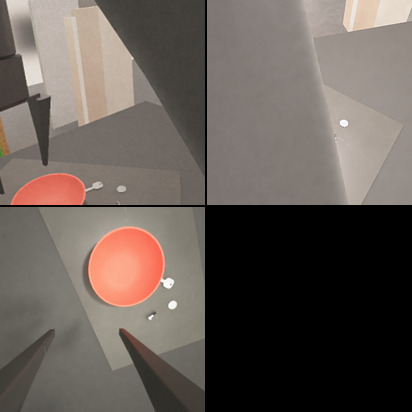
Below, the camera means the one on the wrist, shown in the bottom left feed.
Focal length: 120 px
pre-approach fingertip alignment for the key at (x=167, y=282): Right 0.20 meters / up 0.04 meters
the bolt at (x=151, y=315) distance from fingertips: 0.24 meters
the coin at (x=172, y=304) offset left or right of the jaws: Right 0.22 meters
